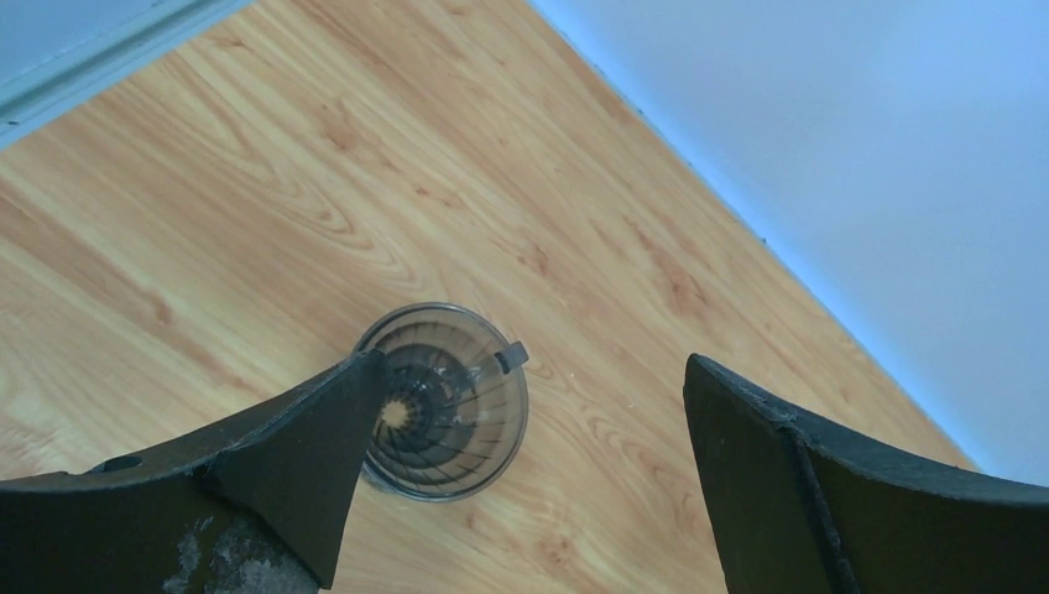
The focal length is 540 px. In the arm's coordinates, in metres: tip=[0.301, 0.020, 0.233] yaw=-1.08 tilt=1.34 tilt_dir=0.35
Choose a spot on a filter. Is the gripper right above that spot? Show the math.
Filter: at (453, 417)
Spot straight below the gripper: (339, 453)
Offset right in the image ≈ 0.058 m
Offset up in the image ≈ 0.022 m
Image right, in the arm's axes = (cos(yaw), sin(yaw)) = (cos(-1.08), sin(-1.08)) = (0.471, -0.882)
Image up, in the arm's axes = (-sin(yaw), cos(yaw)) = (0.882, 0.471)
Move = offset right × image right + offset up × image up = 0.058 × (0.471, -0.882) + 0.022 × (0.882, 0.471) = (0.047, -0.041) m
New position = tip + move = (0.301, 0.020) + (0.047, -0.041) = (0.348, -0.021) m
Length of the move = √(0.047² + (-0.041)²) = 0.062 m
Lined up (within 0.02 m)? 0.062 ≥ 0.02, so no
